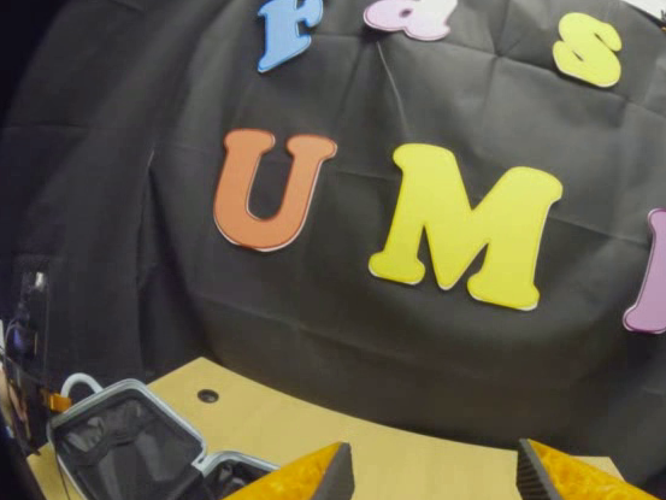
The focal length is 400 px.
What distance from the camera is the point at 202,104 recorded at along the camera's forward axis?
1.111 meters

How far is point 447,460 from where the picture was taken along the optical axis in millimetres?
671

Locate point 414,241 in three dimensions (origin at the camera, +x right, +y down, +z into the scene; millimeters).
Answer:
(168, -20, 771)

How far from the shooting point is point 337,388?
0.856 m

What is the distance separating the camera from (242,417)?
2.503 feet

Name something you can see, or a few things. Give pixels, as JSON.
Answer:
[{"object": "open suitcase", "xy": [127, 446]}]

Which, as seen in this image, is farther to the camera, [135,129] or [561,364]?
[135,129]

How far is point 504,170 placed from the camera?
722 millimetres

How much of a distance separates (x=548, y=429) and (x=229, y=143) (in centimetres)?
119.0

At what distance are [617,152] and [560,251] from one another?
314mm

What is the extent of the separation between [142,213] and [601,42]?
1.484m

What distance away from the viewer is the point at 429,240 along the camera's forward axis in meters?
0.760

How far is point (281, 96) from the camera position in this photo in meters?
0.980

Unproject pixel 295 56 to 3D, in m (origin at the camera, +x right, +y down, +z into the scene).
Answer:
(-0.148, -0.630, 0.971)

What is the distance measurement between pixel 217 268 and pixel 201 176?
0.312 metres

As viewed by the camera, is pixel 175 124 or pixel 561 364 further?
pixel 175 124

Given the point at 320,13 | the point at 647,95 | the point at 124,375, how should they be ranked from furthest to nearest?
1. the point at 124,375
2. the point at 320,13
3. the point at 647,95

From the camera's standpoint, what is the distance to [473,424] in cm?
74.8
